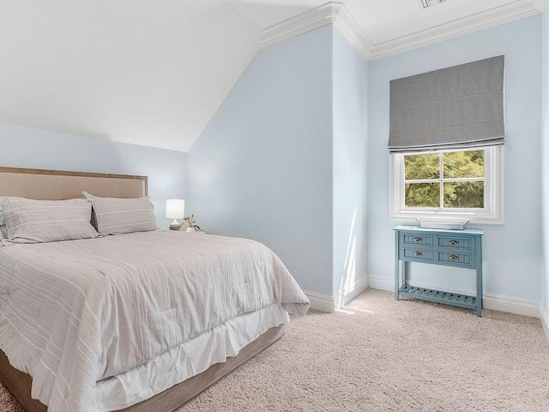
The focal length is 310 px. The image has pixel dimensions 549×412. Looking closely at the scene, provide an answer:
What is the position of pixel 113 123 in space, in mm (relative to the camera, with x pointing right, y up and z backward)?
(-1638, 842, -3223)

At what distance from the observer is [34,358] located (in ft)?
4.43

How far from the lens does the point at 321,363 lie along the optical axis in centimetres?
197

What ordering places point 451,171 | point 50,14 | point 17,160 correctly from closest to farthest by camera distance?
point 50,14 → point 17,160 → point 451,171

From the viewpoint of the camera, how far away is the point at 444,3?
271cm

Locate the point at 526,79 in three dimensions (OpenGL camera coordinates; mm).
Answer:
(2214, 1109, -2746)

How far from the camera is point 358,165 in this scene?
3.36 meters

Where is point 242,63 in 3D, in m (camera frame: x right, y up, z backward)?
(-0.35, 1.55, -3.43)

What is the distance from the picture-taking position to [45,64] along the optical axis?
249 centimetres

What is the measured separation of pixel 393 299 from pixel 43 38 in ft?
12.3

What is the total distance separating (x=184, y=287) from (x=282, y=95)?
89.0 inches

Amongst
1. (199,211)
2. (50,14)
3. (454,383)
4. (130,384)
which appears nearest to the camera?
(130,384)

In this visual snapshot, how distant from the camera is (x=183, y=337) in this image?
5.07 feet

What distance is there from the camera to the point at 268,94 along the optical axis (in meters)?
3.29

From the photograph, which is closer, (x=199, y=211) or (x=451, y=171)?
(x=451, y=171)

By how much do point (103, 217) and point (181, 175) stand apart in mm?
1447

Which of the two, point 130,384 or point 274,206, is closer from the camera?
point 130,384

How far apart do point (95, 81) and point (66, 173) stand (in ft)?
2.88

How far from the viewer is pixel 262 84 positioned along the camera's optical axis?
11.0 feet

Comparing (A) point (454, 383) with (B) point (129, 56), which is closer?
(A) point (454, 383)

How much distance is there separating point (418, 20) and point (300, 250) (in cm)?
245

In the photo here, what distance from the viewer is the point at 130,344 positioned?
1.33 m

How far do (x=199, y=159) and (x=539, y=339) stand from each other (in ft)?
12.1
